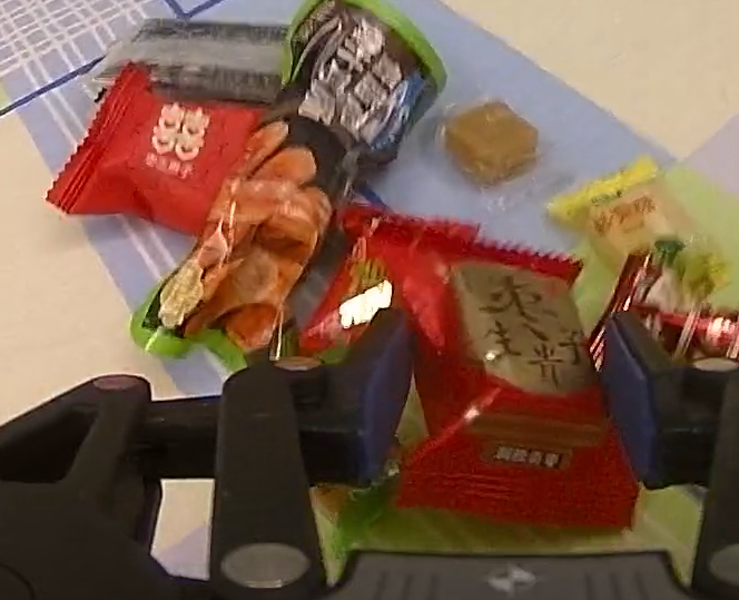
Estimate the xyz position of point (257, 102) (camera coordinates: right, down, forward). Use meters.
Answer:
(-0.031, -0.052, 0.219)

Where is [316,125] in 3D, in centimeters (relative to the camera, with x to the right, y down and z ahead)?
(-1.3, -4.2, 20.1)

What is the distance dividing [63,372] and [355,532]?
3.41 inches

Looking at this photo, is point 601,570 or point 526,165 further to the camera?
point 526,165

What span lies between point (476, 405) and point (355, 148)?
86 millimetres

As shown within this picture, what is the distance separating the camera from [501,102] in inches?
9.14

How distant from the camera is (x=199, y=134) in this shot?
214 mm

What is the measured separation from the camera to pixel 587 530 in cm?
16.4

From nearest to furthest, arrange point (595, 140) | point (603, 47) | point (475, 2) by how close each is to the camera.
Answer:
1. point (595, 140)
2. point (603, 47)
3. point (475, 2)

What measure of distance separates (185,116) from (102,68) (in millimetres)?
55

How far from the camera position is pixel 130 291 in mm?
218

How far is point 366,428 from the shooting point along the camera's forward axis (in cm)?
10.5

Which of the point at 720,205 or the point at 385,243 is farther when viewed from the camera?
the point at 720,205

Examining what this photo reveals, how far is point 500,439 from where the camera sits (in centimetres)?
14.9

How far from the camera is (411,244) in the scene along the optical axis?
0.586 feet

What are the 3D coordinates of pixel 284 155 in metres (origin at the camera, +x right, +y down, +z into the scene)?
(-0.021, -0.034, 0.196)

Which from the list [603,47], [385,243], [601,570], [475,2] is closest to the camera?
[601,570]

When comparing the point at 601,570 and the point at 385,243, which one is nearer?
the point at 601,570

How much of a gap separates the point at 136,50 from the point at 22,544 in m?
0.21

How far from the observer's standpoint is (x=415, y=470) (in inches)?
5.93

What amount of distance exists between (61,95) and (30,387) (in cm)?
11.9

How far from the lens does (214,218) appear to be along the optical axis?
0.19 m

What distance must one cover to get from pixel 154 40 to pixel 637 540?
0.668 ft
